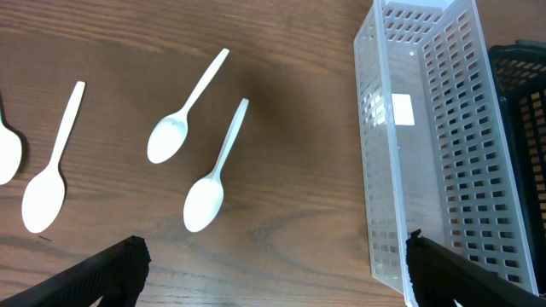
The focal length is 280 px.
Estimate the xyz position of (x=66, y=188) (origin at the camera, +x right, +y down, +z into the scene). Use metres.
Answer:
(-0.221, 0.037, 0.289)

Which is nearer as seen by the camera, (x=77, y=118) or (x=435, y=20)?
(x=77, y=118)

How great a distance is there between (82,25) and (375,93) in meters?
0.361

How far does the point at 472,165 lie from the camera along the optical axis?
307 millimetres

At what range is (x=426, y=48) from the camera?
38.5cm

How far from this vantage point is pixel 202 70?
34.6 cm

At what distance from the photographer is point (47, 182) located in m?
0.285

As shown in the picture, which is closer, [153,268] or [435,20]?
[153,268]

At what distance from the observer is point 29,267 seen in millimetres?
268

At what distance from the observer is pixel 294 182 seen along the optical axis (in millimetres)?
329

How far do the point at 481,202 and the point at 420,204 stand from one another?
0.066 metres

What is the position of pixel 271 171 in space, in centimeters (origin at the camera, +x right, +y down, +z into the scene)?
(-0.4, 2.1, 32.7)

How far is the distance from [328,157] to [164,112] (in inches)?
8.02

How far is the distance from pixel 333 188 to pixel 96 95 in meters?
0.299

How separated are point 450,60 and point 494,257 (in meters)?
0.229

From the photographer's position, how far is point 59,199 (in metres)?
0.283

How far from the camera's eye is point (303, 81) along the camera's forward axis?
1.194ft

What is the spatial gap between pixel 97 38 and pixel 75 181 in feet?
0.577

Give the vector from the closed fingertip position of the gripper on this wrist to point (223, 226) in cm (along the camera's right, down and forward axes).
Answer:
(-5.7, 4.6, 20.9)

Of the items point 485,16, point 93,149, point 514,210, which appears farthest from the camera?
point 485,16

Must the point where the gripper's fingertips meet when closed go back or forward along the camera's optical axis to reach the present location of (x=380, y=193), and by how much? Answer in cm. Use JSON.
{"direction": "forward", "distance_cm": 19.1}

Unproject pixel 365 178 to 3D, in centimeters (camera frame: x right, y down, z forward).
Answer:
(10.7, 2.9, 32.9)

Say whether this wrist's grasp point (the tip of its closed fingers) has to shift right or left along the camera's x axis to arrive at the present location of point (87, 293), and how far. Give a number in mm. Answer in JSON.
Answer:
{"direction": "left", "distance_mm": 45}

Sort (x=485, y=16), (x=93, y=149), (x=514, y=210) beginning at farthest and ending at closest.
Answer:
(x=485, y=16)
(x=93, y=149)
(x=514, y=210)

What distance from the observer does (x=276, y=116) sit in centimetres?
34.6

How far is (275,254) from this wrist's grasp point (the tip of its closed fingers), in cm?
22.4

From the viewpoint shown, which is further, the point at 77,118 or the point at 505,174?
the point at 77,118
